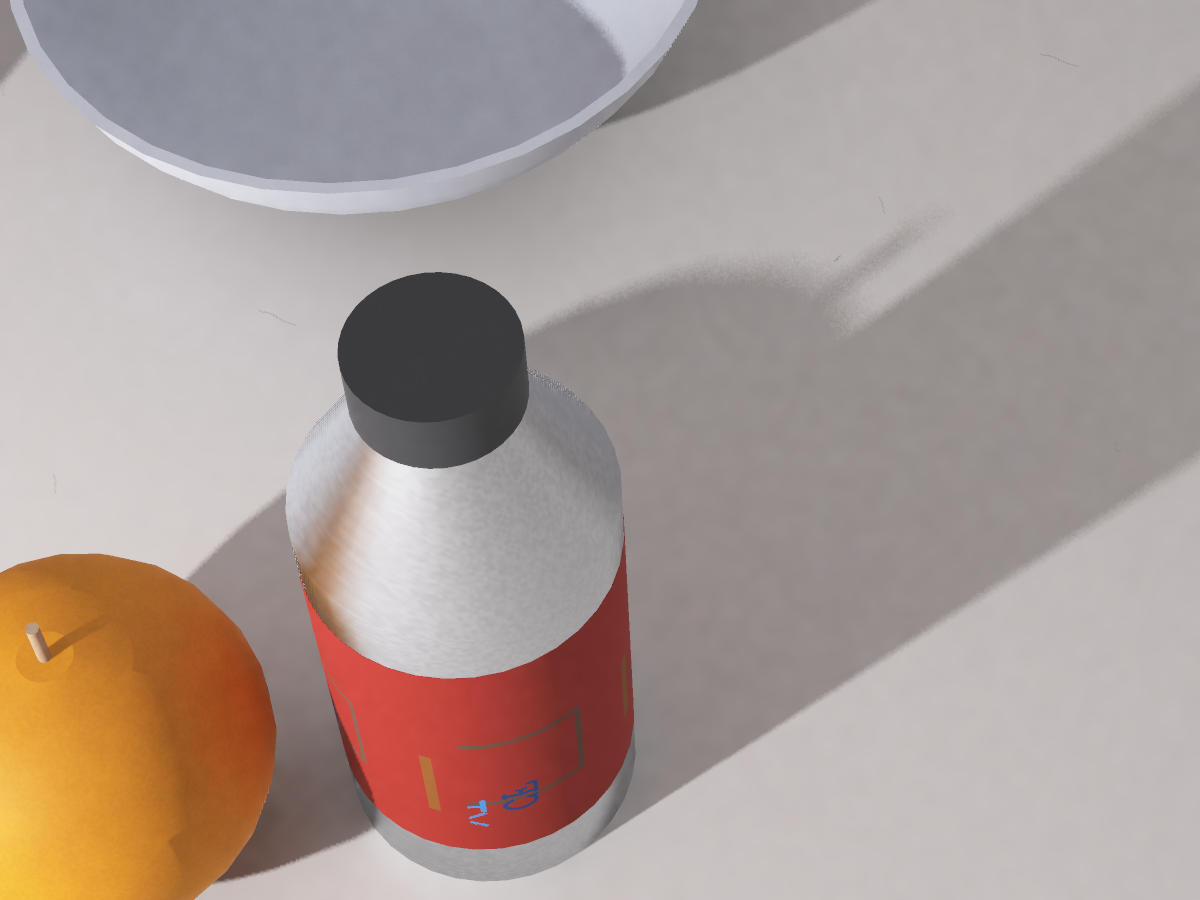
Operator: Estimate the distance that separates the bottle at (x=467, y=585) and pixel (x=173, y=346). Report lengths in cm. Roughly is fine.
Robot: Roughly 19 centimetres.
Operator: Which is at less depth: pixel (x=415, y=753) or pixel (x=173, y=346)?
Robot: Pixel (x=415, y=753).
Operator: Depth of the bottle at (x=467, y=585) from the viewer, in cm? Roughly is fine.
Robot: Roughly 41 centimetres.
